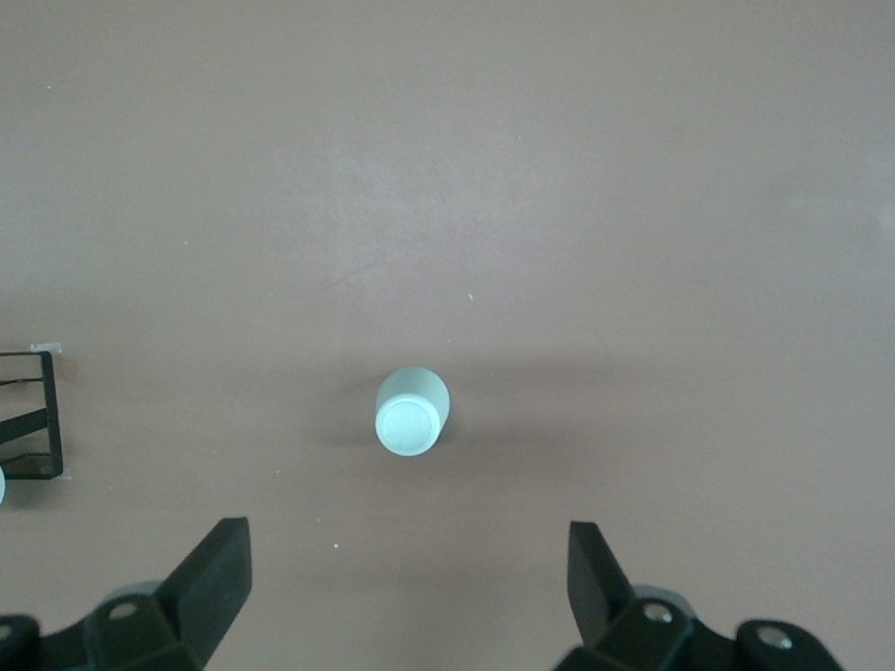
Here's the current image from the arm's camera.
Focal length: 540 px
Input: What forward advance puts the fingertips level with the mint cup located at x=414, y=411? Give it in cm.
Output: around 29.9cm
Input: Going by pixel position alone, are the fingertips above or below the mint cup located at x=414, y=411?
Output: below
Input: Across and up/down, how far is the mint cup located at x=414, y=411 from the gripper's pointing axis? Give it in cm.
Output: 1.8cm left, 3.9cm down
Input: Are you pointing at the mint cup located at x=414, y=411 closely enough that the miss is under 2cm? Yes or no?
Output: no
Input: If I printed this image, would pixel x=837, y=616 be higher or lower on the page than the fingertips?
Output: lower
